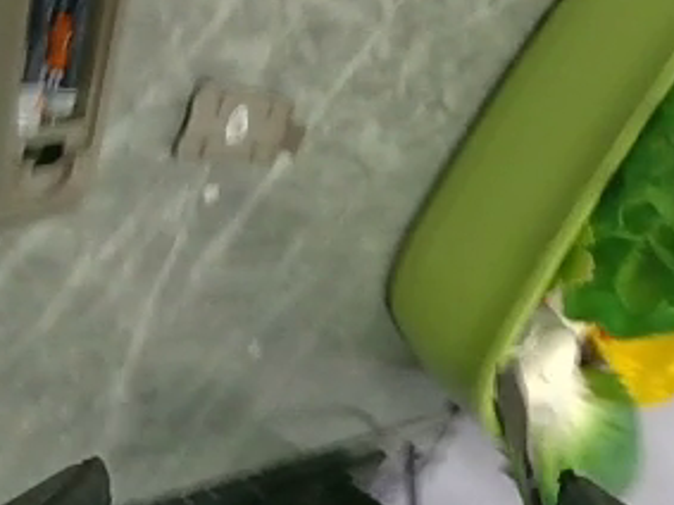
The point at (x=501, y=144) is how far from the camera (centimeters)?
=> 47.0cm.
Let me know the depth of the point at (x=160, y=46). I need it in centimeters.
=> Looks like 25.6cm.
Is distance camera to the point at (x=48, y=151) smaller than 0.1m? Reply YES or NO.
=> NO
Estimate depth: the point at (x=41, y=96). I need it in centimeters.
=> It's 19.8cm away.
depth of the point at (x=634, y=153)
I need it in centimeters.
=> Maybe 43.4cm.
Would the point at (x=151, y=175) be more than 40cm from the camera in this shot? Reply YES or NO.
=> NO
